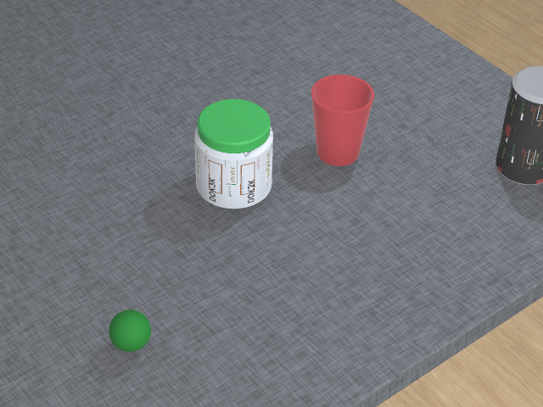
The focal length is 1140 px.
Now find how far the ball at pixel (130, 331) is from the cup at pixel (340, 126). Tell me briefly. -> roughly 342 mm
How far is the jar at pixel (233, 153) from where the picture was taken? Tell me briefly. -> 1178 mm from the camera.
Let me know the depth of the cup at pixel (340, 126). Answer in a sentence. -> That's 1239 mm.
How much distance separates the camera from the ball at pixel (130, 331)? Tell me briefly. -> 1058 mm, roughly.
Is the surface at (213, 93) further away from the camera than the surface at (442, 343)? -> yes
Determine the distance from the surface at (213, 93) to the jar at pixel (233, 153). Answer in a sentence. -> They're about 222 mm apart.
What depth does the camera see the surface at (220, 75) at? Answer in a sentence. -> Its depth is about 1408 mm.
